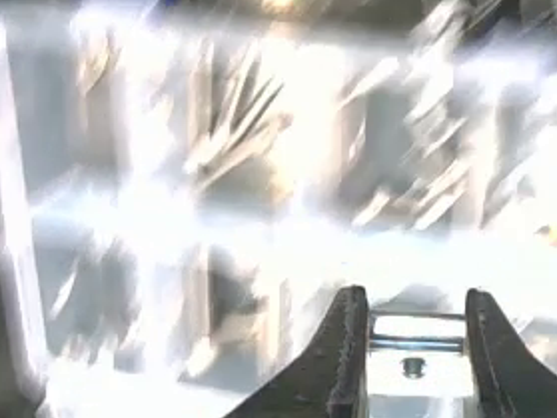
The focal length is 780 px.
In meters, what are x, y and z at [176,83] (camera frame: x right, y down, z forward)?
(-0.033, -0.042, 0.274)

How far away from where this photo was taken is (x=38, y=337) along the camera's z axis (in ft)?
0.962

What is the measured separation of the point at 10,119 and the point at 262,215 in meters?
0.085

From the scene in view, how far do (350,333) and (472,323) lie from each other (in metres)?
0.019

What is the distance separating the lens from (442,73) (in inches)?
9.58

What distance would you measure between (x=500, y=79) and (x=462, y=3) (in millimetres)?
26

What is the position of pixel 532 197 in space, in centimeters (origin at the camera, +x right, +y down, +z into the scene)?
(8.4, -0.4, 24.9)

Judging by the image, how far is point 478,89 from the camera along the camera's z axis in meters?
0.241

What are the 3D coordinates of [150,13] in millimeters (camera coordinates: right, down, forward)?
(-35, -56, 233)

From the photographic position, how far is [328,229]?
27.6 centimetres

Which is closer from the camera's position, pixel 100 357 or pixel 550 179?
pixel 550 179

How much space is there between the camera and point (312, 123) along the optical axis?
10.38 inches

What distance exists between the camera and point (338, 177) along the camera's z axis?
269mm

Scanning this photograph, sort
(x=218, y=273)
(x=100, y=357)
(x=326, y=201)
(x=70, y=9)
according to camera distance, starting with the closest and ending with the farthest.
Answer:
(x=70, y=9) < (x=326, y=201) < (x=218, y=273) < (x=100, y=357)

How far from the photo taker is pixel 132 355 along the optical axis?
1.081ft

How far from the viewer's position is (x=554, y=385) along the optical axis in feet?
0.299

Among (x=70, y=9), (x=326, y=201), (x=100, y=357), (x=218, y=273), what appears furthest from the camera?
(x=100, y=357)

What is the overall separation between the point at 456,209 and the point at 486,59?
52 millimetres

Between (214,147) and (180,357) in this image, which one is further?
(180,357)

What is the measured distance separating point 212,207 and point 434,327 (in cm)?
17.8

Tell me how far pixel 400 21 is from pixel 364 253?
0.082 metres

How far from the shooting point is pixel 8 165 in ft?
0.884
